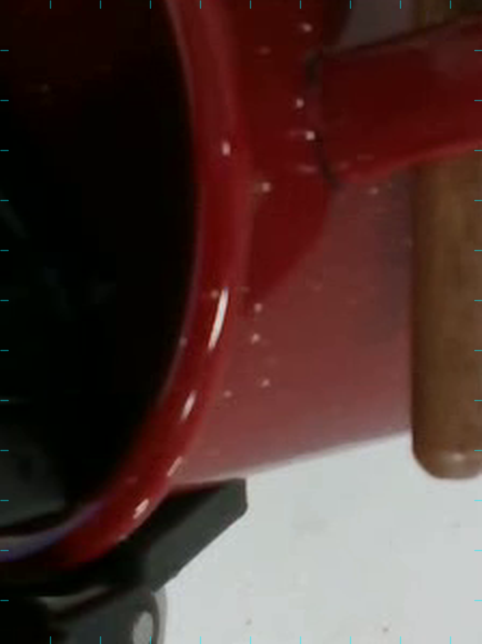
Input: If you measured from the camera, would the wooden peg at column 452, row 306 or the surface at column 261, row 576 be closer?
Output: Pretty sure it's the wooden peg at column 452, row 306.
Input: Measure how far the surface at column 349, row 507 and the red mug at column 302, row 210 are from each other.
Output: About 29.3 cm, straight-line.
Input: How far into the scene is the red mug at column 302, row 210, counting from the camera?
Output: About 13.3 cm from the camera.
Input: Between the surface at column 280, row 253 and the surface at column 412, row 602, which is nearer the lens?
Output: It's the surface at column 280, row 253.
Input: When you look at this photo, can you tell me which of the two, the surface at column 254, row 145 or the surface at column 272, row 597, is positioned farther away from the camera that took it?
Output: The surface at column 272, row 597 is further away.
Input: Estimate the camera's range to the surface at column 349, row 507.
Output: I'd say 41.6 cm.
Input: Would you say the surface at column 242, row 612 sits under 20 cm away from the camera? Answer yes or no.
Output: no
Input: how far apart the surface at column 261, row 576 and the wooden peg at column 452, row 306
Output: The distance is about 28.0 cm.
